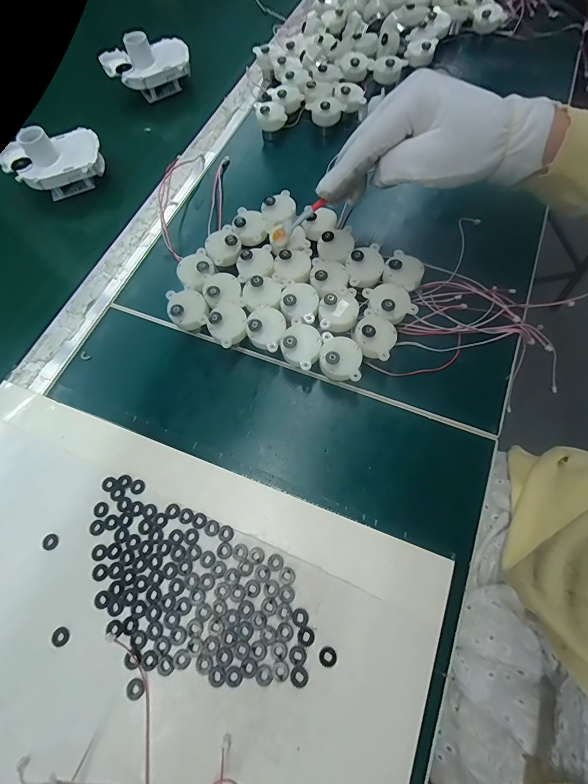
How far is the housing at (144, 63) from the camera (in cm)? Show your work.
Edge pixels: (98, 61), (189, 61)
Actual span: about 11.3 cm
Span in pixels = 189 - 98 = 91 px
Focal length: about 360 px
Distance from the camera = focal length * actual span / span in pixels = 360 * 11.3 / 91 = 44.7 cm
